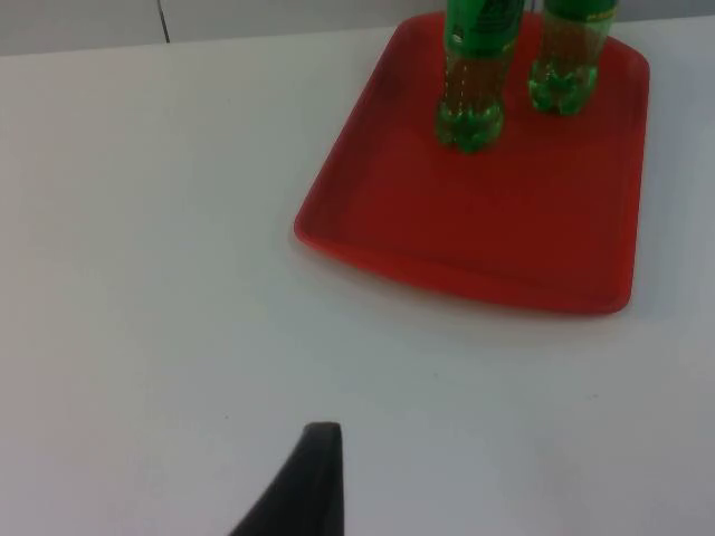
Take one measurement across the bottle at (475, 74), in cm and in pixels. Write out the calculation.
Real size ≈ 4.9 cm
Edges: (445, 71), (505, 77)
Size in pixels = √((505 - 445)² + (77 - 71)²) = 60 px
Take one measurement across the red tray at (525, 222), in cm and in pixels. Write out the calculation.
Real size ≈ 25.6 cm
Edges: (342, 132), (640, 178)
Size in pixels = √((640 - 342)² + (178 - 132)²) = 302 px
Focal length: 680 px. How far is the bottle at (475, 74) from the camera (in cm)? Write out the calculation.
Depth = focal length · real size / size in pixels = 680 · 4.9 / 60 = 55.5 cm
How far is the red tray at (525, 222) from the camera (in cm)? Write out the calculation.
Depth = focal length · real size / size in pixels = 680 · 25.6 / 302 = 57.6 cm
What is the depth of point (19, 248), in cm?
53.5
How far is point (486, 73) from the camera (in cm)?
54.9
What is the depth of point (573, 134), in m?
0.623
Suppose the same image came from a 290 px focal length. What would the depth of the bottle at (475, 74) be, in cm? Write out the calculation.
Depth = focal length · real size / size in pixels = 290 · 4.9 / 60 = 23.7 cm
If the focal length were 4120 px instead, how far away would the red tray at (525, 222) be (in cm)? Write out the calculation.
Depth = focal length · real size / size in pixels = 4120 · 25.6 / 302 = 349.2 cm
